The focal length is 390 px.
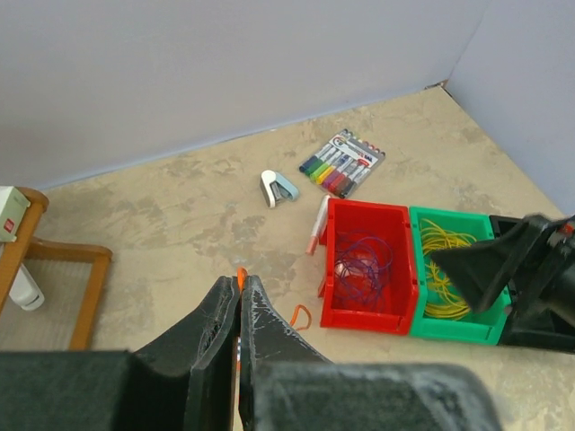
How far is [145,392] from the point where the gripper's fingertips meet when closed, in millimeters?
112

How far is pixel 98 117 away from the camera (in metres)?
0.574

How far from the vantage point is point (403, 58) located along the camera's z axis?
775 mm

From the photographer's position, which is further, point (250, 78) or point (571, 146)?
point (571, 146)

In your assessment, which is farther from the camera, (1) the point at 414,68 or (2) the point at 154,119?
(1) the point at 414,68

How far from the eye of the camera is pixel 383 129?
784 mm

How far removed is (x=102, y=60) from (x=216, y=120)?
222 millimetres

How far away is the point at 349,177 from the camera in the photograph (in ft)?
2.275

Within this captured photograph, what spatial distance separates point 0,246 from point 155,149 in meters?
0.326

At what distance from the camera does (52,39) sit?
18.10 inches

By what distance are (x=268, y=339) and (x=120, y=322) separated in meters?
0.510

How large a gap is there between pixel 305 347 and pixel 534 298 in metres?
0.326

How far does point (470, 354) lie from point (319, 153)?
400mm

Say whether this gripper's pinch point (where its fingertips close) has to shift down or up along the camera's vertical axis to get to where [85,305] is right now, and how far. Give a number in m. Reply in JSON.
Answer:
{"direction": "down", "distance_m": 0.096}

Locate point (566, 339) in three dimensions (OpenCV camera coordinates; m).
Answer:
(0.374, 0.167, 0.538)

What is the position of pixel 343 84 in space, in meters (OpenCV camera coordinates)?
(0.107, -0.253, 0.757)

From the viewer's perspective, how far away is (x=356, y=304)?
57.3 centimetres

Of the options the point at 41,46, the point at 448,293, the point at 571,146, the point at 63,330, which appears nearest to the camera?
the point at 41,46

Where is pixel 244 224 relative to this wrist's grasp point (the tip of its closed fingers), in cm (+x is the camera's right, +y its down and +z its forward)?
(-5.3, -1.2, 48.4)

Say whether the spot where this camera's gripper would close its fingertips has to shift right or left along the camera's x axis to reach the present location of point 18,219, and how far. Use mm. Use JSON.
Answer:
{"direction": "left", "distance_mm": 281}

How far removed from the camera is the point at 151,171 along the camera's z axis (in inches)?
26.35

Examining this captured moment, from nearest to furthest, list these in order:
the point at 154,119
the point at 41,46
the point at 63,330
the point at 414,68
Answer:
1. the point at 41,46
2. the point at 63,330
3. the point at 154,119
4. the point at 414,68

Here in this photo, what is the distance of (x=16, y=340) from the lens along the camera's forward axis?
1.601 ft

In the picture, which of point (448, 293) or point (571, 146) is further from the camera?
point (571, 146)

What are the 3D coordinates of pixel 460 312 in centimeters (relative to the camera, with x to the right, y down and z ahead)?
(23.8, 13.3, 54.6)

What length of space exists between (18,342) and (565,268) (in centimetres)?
61.8

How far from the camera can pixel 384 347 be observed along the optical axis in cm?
54.7
